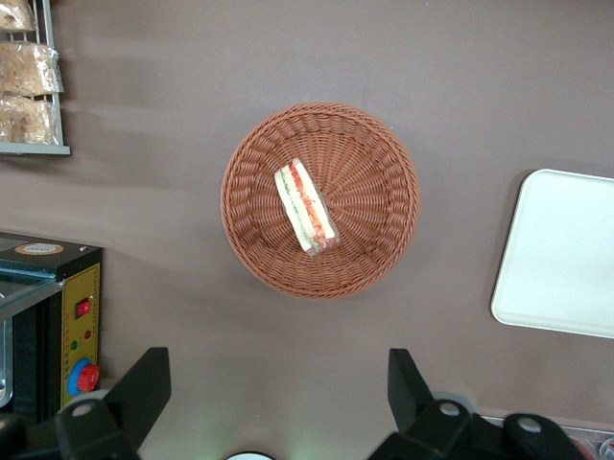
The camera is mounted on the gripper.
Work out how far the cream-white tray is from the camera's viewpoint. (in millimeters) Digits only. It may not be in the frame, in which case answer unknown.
613
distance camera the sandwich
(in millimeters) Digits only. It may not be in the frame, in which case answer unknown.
511
